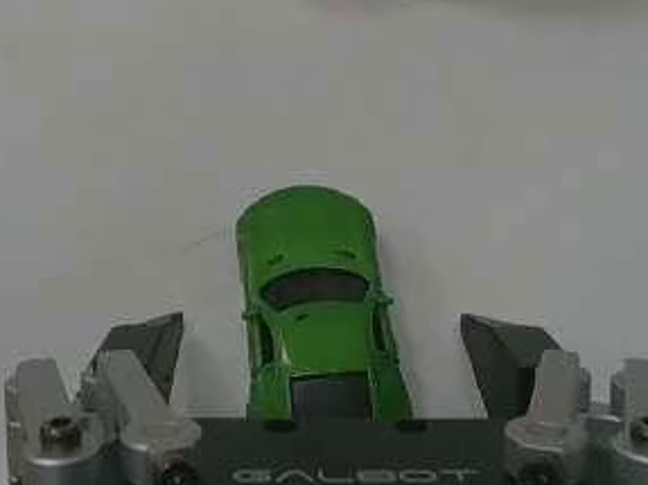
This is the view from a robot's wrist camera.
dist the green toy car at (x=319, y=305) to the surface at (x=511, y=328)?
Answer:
4.5cm
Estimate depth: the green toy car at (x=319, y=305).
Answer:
21.7cm
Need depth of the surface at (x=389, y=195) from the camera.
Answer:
26.4cm
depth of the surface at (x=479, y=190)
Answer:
26.6cm
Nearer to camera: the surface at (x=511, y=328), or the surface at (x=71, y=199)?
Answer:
the surface at (x=511, y=328)
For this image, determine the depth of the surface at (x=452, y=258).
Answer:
25.4cm
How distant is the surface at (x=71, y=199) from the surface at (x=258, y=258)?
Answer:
6.6cm
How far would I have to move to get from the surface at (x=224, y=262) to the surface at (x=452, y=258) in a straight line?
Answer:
6.4cm
